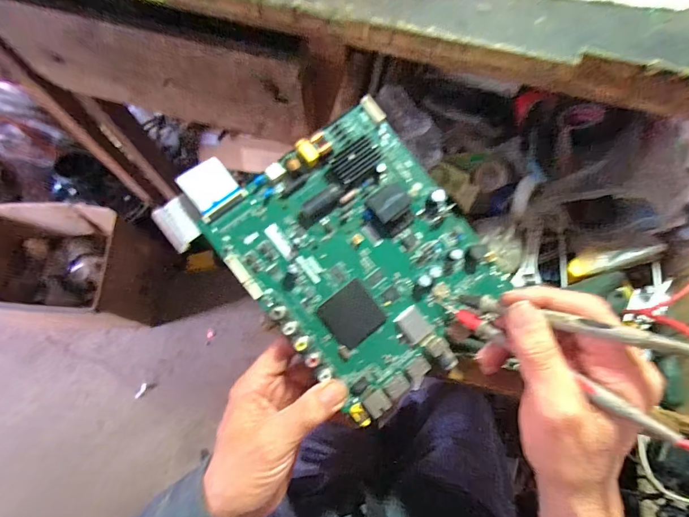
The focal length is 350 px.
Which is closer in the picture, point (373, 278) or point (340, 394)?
point (340, 394)

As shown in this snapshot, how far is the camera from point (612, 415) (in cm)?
19.3

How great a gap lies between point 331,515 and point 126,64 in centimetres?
56.9

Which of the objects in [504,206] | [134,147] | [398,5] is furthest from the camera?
[134,147]

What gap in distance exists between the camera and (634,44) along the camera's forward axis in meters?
0.265

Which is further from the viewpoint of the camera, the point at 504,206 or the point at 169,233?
the point at 504,206

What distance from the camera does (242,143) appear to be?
0.753 meters

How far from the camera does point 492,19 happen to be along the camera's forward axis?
0.268m

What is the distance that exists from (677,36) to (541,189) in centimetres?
15.8

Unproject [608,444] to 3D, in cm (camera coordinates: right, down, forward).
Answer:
(14.7, 10.3, 19.5)

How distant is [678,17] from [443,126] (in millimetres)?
191

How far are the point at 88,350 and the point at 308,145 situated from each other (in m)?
1.049

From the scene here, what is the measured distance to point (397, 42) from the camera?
10.94 inches

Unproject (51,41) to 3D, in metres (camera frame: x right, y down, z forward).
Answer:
(-0.360, -0.267, 0.430)

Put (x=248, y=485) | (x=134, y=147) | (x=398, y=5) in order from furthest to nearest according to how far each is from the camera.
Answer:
1. (x=134, y=147)
2. (x=398, y=5)
3. (x=248, y=485)

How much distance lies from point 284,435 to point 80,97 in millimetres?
676

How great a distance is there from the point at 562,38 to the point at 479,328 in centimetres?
22.6

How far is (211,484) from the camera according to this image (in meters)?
0.236

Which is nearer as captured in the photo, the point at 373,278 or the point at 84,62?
the point at 373,278

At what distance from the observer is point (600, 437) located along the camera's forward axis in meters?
0.195

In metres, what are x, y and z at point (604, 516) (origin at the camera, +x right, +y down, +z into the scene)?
(0.154, 0.152, 0.207)

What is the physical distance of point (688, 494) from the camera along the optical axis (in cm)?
46.5

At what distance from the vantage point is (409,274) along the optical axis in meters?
0.279
